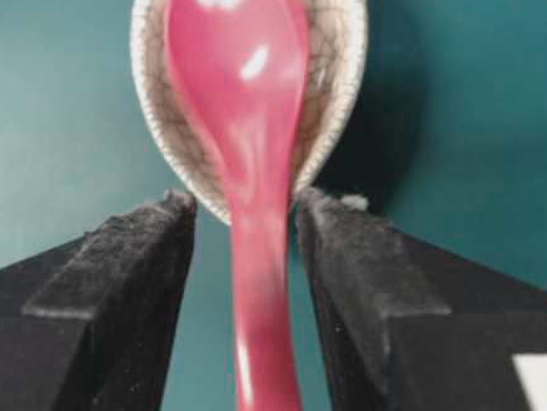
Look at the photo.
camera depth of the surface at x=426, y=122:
225 millimeters
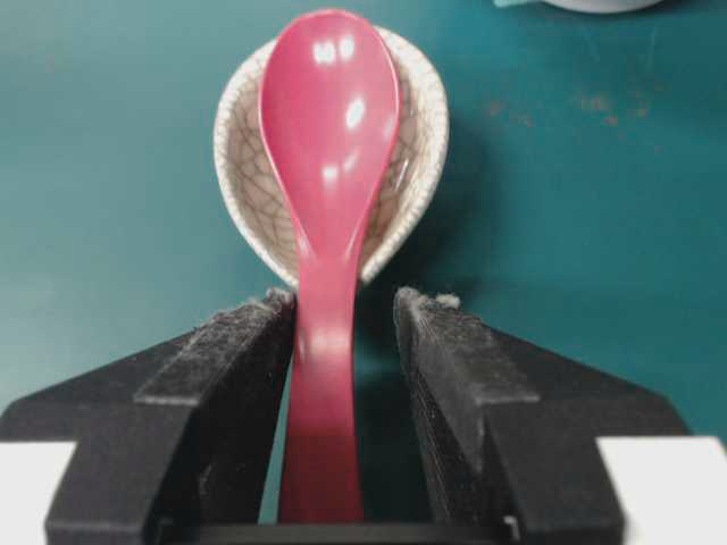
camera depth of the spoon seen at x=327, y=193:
192 millimeters
